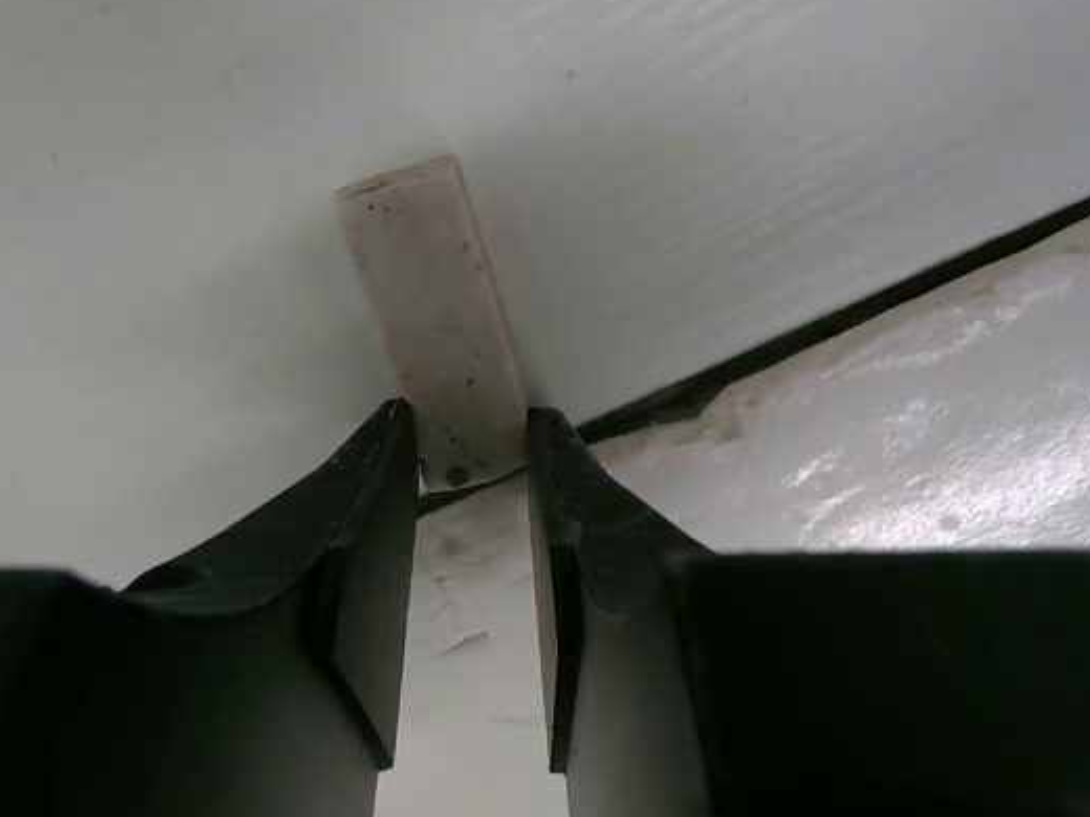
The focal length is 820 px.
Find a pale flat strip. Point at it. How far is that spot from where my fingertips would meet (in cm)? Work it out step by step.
Where the fingertips would meet: at (470, 421), depth ~ 14.9 cm
Pale flat strip: at (430, 290), depth ~ 13.4 cm
Forward = object depth - fingertip depth = 13.4 - 14.9 = -1.5 cm
Right of the fingertips ~ -0.6 cm
Down from the fingertips ~ -2.3 cm
Distance = sqrt(forward**2 + right**2 + down**2) = sqrt((-1.5)**2 + (-0.6)**2 + (-2.3)**2) = 2.8 cm
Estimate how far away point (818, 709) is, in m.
0.03
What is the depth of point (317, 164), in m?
0.13
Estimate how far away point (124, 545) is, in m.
0.17
